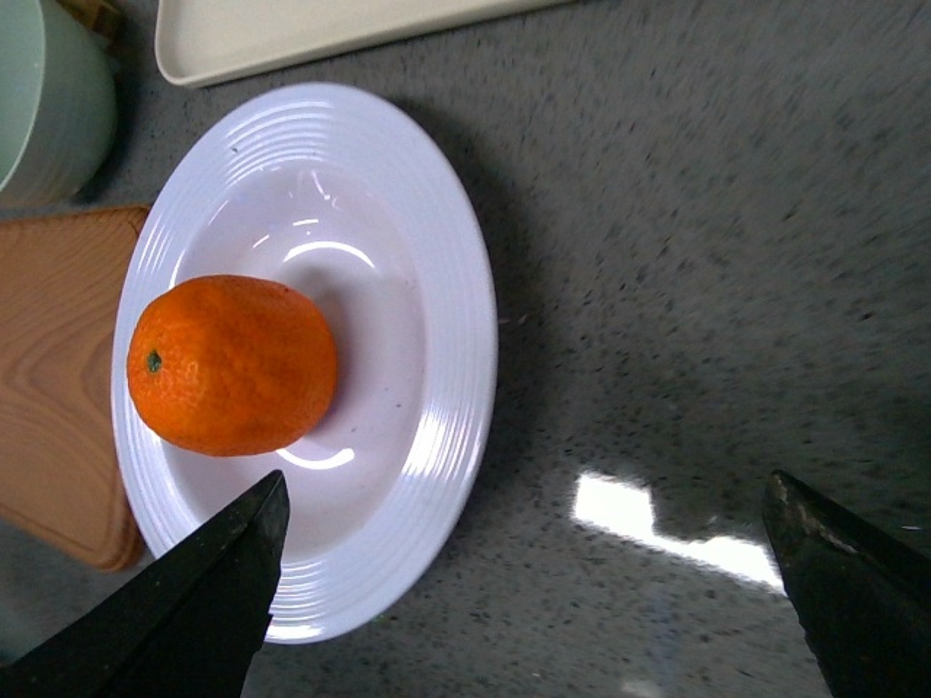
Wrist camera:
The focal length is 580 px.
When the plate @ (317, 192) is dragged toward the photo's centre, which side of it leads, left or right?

right

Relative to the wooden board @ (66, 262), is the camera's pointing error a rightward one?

yes

